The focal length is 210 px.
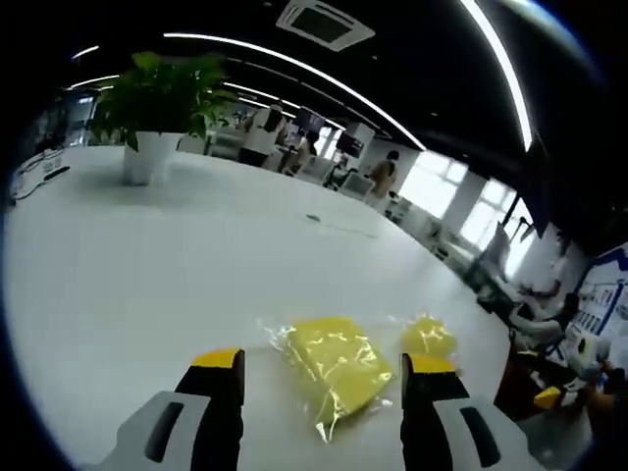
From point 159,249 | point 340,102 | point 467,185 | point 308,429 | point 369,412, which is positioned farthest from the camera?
point 340,102

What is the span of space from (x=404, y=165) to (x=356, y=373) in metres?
6.106

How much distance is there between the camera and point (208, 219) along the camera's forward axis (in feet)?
1.062

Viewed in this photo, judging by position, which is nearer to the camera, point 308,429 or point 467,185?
point 308,429

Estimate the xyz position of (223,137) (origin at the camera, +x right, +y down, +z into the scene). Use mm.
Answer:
(-1451, -1701, 2366)

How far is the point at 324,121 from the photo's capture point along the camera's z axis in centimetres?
300.9

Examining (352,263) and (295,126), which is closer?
(352,263)

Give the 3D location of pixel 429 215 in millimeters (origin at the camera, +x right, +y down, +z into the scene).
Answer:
(2552, -1005, 4553)

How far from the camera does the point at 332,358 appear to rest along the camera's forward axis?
0.150 meters

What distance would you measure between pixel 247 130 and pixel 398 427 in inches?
113.86

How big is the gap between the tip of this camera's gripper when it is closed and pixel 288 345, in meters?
0.052

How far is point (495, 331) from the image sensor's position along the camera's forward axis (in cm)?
46.6

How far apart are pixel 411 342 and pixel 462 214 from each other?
506.3cm

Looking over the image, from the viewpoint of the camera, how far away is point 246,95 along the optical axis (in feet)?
14.192

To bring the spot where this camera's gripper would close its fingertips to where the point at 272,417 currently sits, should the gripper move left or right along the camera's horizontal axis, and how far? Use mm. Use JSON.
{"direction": "left", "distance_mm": 38}

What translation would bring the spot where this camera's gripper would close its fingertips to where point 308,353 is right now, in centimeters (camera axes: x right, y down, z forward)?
(-1.0, 2.3, 2.1)

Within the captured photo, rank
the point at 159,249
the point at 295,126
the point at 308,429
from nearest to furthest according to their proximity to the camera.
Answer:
the point at 308,429, the point at 159,249, the point at 295,126

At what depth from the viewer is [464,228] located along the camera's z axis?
399.6 cm

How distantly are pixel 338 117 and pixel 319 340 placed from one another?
7.018m

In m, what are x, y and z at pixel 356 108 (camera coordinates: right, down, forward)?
(0.861, -3.976, 4.503)

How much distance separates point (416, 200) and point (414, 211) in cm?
44.3

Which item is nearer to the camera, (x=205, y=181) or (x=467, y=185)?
(x=205, y=181)

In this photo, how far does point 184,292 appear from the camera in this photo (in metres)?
0.181

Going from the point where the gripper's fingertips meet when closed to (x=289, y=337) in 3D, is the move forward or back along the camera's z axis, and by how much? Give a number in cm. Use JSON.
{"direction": "forward", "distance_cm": 4.0}

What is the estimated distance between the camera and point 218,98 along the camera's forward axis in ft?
1.134

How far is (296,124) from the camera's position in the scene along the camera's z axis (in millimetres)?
2791

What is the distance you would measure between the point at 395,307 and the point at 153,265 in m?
0.374
